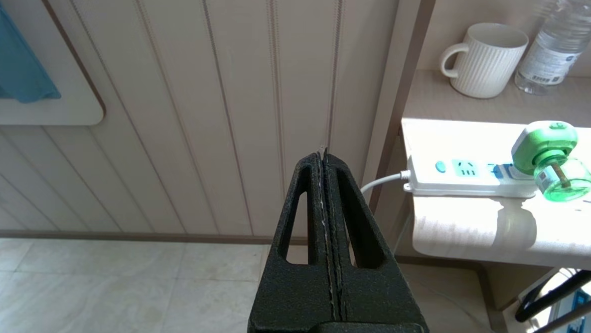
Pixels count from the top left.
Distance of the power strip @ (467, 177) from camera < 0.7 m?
yep

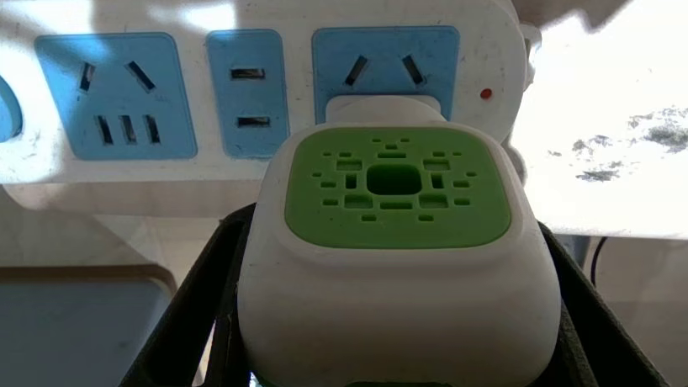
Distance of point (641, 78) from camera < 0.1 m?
nope

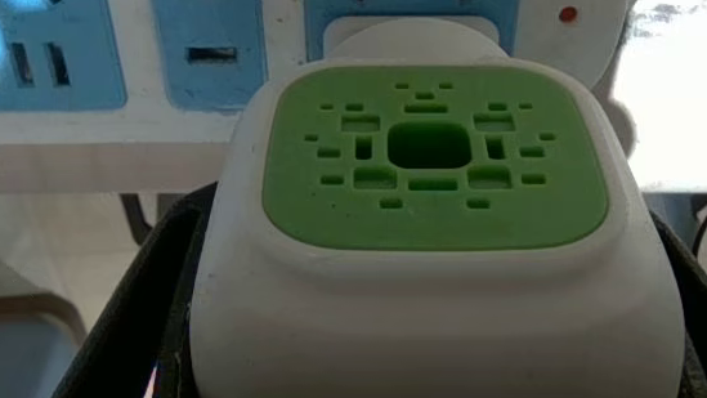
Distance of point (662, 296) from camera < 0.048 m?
nope

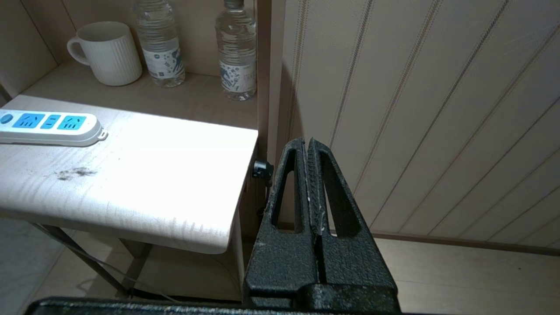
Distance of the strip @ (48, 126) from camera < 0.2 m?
nope

